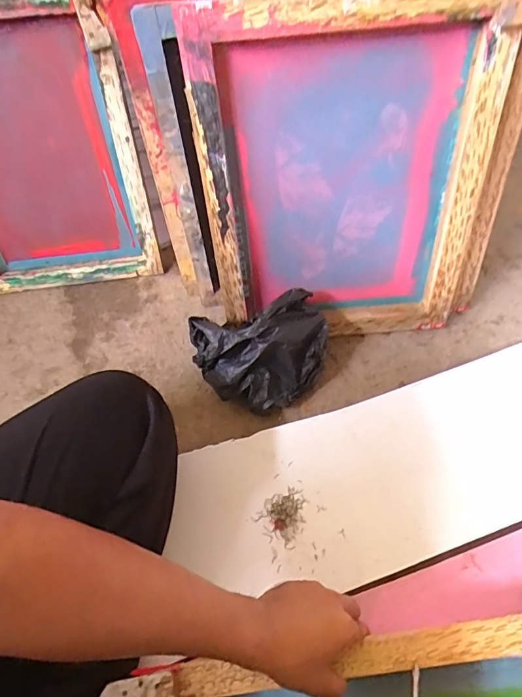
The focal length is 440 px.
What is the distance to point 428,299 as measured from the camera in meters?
0.715

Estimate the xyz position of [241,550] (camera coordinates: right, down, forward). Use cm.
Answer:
(-2.5, 25.6, 56.0)

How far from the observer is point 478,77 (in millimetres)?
497

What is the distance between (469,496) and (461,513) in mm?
29

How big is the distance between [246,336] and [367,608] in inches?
14.58

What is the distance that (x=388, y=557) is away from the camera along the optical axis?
0.544 metres

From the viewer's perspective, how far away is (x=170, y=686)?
1.427 ft

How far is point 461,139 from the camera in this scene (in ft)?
1.812

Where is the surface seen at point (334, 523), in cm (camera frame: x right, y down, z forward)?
(9.6, 22.6, 57.3)

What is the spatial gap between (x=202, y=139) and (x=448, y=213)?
0.351 metres

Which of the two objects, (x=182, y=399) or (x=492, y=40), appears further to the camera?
(x=182, y=399)

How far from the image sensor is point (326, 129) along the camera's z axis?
1.833 ft

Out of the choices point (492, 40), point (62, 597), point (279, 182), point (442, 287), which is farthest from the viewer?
point (442, 287)

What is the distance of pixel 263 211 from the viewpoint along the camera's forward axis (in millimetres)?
643

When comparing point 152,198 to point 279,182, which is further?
point 152,198

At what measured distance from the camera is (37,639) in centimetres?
30.0

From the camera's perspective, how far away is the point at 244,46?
1.513 feet

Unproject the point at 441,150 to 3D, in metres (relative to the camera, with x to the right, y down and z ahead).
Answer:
(0.237, -0.259, 0.579)

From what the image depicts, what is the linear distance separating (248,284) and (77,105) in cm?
43.4

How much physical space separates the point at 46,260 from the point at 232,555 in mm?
646

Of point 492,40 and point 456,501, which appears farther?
point 456,501

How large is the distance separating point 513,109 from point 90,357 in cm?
72.6

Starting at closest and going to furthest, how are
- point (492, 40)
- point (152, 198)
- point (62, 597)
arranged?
point (62, 597) < point (492, 40) < point (152, 198)
